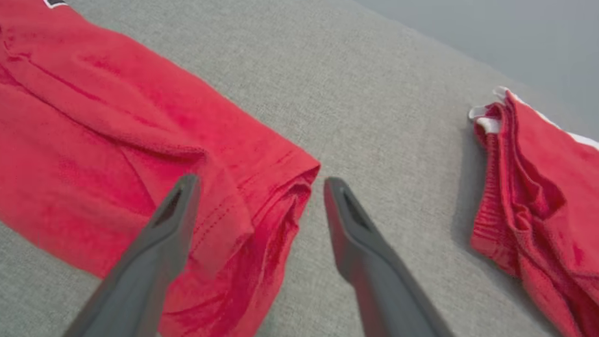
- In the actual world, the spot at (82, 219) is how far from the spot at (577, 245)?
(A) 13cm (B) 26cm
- B
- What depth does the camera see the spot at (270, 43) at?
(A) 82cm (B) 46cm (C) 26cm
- C
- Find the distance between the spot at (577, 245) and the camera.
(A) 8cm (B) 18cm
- B
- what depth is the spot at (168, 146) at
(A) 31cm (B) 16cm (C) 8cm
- B
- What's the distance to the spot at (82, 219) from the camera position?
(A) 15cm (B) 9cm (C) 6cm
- A
